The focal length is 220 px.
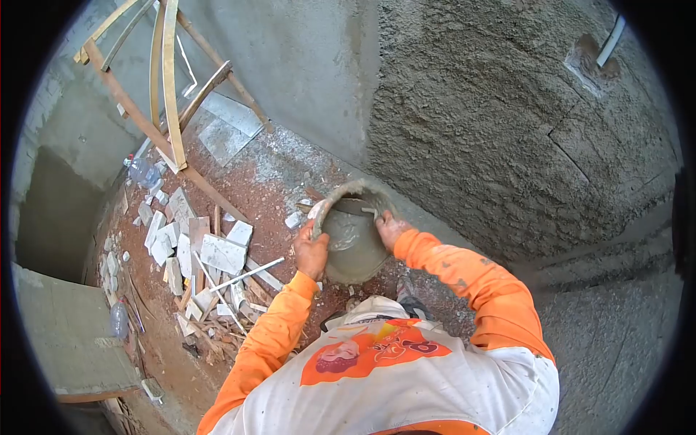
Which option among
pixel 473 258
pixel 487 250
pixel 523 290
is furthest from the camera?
pixel 487 250

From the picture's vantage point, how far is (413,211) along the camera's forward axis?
1.42 metres

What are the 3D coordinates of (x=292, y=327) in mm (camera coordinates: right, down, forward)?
(-111, 194, 375)

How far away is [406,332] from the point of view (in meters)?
0.30

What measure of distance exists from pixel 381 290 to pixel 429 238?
97.0 cm

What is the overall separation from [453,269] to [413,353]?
197 millimetres

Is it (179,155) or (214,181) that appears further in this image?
(214,181)

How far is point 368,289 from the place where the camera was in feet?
4.34

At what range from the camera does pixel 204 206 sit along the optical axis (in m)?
1.61

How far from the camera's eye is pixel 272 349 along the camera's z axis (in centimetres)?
32.9

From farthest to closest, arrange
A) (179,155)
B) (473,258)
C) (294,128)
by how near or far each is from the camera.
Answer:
(294,128)
(179,155)
(473,258)

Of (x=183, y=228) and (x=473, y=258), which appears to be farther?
(x=183, y=228)

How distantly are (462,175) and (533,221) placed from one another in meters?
0.39

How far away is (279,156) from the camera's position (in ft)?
5.55

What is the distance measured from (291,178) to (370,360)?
1565 millimetres

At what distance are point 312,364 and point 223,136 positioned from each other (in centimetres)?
223.5

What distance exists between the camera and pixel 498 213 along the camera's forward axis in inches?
35.14

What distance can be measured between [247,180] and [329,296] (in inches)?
44.77

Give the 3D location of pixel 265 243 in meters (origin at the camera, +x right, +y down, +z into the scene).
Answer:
(-0.594, 0.135, 1.470)

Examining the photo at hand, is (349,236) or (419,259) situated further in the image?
(349,236)

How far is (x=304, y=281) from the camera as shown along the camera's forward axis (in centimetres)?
39.8

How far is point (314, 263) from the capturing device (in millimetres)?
413

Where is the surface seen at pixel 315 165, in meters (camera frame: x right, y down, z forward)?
(-0.272, -0.437, 1.626)
